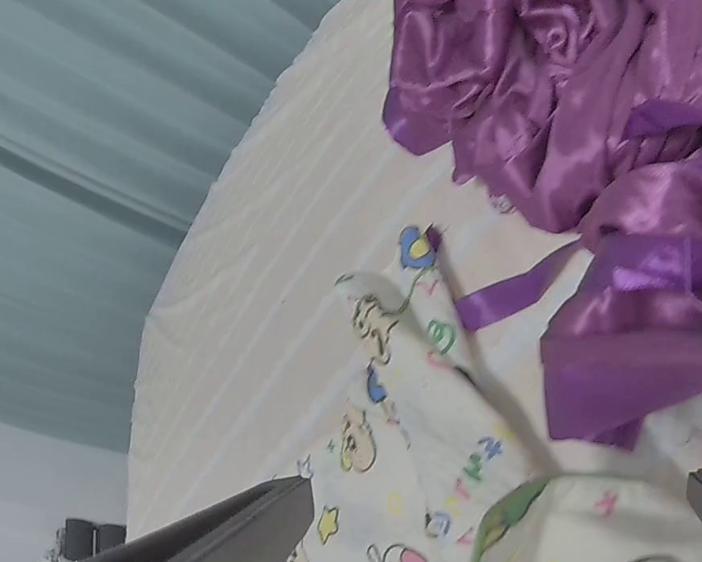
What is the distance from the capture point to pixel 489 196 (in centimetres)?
22.7

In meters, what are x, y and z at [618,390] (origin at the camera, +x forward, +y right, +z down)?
(0.109, 0.082, 0.036)

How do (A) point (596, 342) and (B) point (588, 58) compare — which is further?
(B) point (588, 58)

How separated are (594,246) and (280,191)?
0.507m

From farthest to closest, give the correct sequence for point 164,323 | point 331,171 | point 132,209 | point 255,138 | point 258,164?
point 132,209, point 164,323, point 255,138, point 258,164, point 331,171

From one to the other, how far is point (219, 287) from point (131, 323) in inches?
51.39

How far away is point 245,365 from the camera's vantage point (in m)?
0.476

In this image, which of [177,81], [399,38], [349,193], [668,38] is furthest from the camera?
[177,81]

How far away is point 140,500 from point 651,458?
98.2 centimetres

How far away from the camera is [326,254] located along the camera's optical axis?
0.388 m

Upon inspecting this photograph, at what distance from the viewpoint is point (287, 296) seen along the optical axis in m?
0.433

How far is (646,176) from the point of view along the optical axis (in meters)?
0.102

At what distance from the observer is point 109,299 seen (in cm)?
167.4

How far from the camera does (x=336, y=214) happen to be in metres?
0.401

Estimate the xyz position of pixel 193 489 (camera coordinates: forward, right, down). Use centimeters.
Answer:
(52.2, -21.6, 26.4)

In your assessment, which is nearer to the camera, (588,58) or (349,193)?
(588,58)

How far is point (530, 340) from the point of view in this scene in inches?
6.90

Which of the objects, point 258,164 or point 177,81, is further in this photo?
point 177,81

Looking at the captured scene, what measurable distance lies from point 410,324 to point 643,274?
0.430 feet

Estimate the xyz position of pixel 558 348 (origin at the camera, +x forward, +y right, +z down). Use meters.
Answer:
(0.127, 0.068, 0.023)

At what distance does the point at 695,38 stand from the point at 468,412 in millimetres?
178

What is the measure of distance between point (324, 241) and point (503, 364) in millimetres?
252

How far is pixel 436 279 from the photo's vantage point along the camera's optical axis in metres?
0.225
